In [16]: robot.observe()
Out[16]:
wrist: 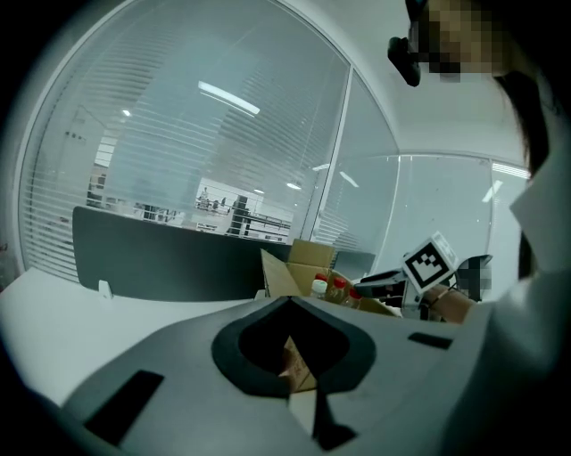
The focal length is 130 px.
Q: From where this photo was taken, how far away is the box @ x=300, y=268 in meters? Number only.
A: 0.463
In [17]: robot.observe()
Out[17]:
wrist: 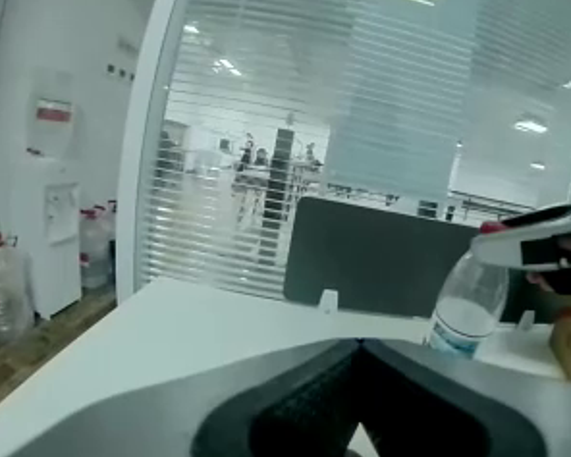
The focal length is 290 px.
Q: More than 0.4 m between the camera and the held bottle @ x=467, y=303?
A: No.
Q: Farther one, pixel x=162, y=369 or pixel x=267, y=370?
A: pixel x=162, y=369
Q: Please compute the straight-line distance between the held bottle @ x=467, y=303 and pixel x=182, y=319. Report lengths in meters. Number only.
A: 0.502
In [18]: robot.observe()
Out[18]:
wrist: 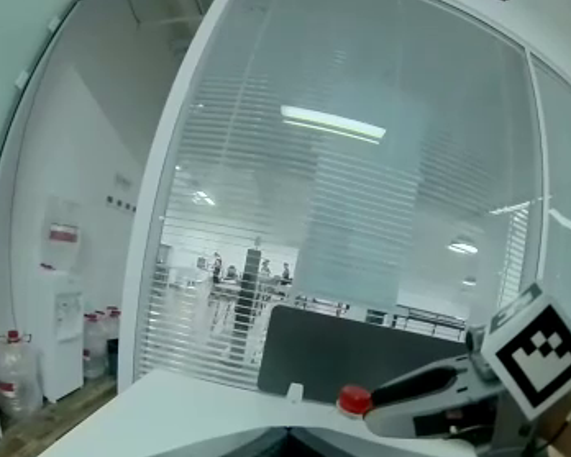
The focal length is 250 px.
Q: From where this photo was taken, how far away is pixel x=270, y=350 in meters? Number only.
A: 0.564
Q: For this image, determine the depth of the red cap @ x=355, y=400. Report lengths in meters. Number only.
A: 0.194
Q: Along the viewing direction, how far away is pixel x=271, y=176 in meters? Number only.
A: 0.721
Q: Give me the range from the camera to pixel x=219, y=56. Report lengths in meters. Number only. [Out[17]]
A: 0.619
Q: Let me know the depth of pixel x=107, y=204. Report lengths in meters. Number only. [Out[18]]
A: 1.923
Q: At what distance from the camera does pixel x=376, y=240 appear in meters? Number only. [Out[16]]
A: 1.246
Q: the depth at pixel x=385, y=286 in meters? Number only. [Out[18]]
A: 0.672
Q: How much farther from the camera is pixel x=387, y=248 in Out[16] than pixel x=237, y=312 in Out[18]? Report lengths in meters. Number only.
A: 0.735
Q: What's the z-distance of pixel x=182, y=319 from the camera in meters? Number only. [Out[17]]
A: 0.558
